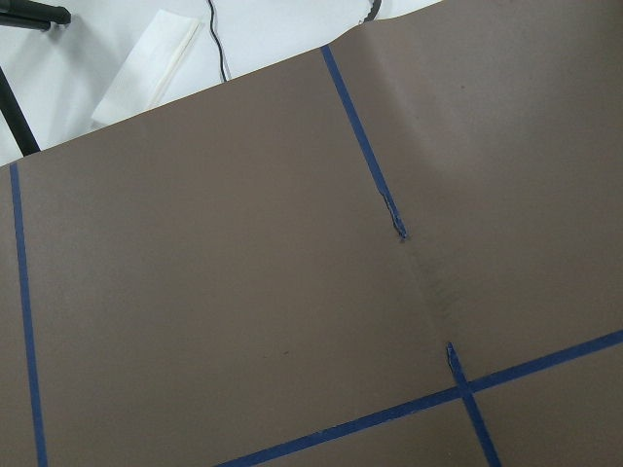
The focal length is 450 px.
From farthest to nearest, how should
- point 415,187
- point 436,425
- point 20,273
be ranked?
point 20,273
point 415,187
point 436,425

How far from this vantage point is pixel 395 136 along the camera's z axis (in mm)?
483

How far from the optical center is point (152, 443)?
1.416 feet

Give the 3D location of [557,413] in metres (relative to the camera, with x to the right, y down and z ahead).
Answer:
(0.209, 0.152, 0.384)

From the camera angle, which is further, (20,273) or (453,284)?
(20,273)

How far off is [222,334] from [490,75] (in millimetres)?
392

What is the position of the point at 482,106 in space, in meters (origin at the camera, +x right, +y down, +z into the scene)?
(0.180, -0.137, 0.477)

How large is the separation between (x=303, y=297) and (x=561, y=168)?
0.284 m

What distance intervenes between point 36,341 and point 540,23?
25.38 inches

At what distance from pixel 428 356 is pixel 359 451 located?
4.11 inches

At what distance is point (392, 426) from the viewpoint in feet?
1.319

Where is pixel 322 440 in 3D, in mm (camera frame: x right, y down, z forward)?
(10, 184, 408)

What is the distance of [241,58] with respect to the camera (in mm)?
670

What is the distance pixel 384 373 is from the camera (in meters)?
0.416

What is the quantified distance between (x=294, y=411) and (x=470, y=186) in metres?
0.277

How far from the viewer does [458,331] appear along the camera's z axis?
0.416 m

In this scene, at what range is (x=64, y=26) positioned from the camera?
2.482 ft

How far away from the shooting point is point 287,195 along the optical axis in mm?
483

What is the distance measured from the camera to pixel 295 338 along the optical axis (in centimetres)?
43.8

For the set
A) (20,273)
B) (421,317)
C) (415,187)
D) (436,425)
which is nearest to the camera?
(436,425)

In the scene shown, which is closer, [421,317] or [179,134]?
[421,317]

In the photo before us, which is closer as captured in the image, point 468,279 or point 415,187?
point 468,279

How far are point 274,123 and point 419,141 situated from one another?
0.161 m
